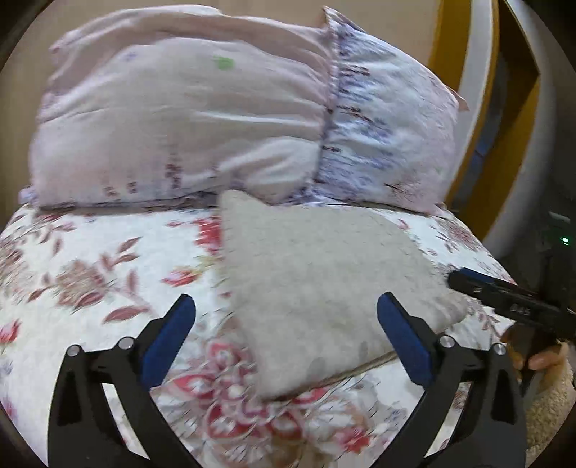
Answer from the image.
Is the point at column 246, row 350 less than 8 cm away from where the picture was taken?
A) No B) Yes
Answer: A
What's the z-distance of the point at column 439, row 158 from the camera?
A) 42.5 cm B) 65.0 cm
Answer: A
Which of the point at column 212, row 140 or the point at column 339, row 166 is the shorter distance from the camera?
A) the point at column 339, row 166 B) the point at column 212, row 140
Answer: B
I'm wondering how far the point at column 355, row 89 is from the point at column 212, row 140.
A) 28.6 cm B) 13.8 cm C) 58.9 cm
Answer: A
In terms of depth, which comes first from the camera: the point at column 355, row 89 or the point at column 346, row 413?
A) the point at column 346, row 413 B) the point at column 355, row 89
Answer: A
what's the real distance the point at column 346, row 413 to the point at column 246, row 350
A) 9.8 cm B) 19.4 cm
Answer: A
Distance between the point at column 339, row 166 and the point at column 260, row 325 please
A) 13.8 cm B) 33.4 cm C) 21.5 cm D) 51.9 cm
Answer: B
